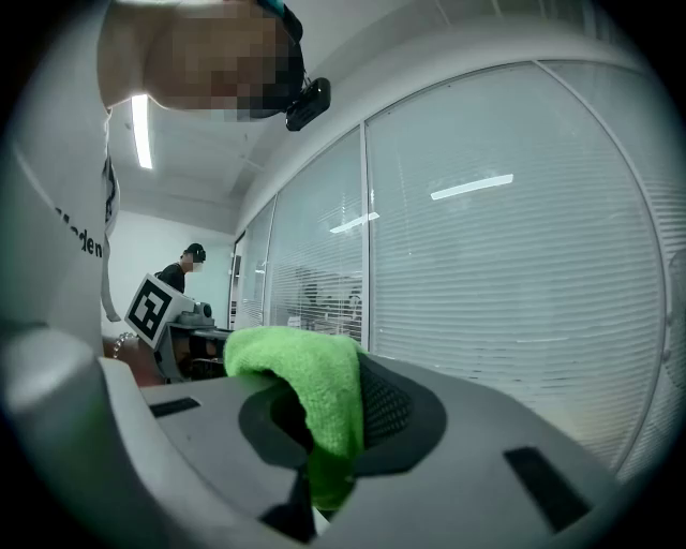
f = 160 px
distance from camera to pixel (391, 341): 555 mm
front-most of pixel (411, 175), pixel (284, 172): pixel (411, 175)
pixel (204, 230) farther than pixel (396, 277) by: 1885 mm
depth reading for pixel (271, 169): 1785 mm
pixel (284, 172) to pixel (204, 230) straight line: 2315 mm
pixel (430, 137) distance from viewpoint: 510 mm
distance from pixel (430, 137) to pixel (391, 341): 840 mm
